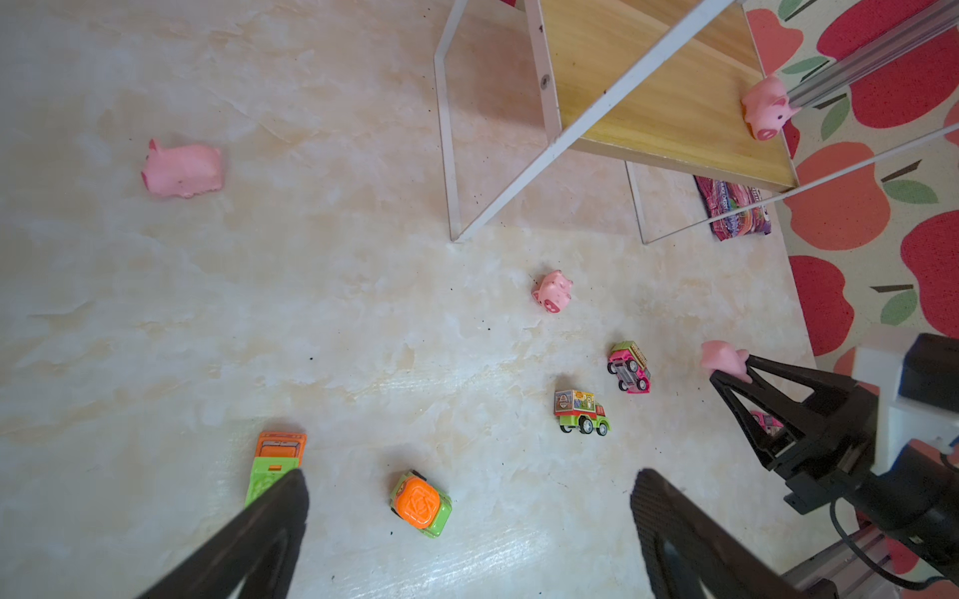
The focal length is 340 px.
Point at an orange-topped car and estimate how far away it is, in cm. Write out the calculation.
Position in the image: (424, 506)
Opposite edges: (396, 486), (446, 520)
Apparent size = √((446 - 396)² + (520 - 486)²) = 60 px
True size ≈ 4.5 cm
Depth = focal length · true size / apparent size = 340 · 4.5 / 60 = 25.5 cm
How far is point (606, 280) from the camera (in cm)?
41.4
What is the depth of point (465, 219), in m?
0.346
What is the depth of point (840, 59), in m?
0.602
